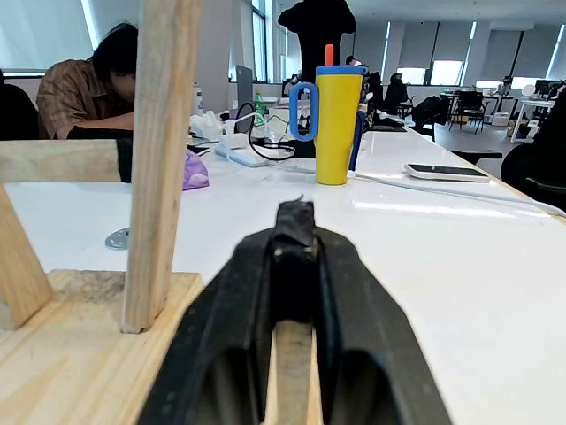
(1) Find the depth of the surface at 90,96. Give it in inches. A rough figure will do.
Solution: It's roughly 40 inches from the lens.
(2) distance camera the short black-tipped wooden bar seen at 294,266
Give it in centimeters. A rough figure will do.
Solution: About 7 centimeters.
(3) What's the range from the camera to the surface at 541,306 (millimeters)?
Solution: The depth is 212 millimeters.
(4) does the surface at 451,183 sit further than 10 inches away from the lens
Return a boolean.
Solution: True
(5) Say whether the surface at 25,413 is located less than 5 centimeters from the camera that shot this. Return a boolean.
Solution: False
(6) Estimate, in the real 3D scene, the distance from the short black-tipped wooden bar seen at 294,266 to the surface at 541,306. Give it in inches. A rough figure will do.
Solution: Around 10 inches, point to point.
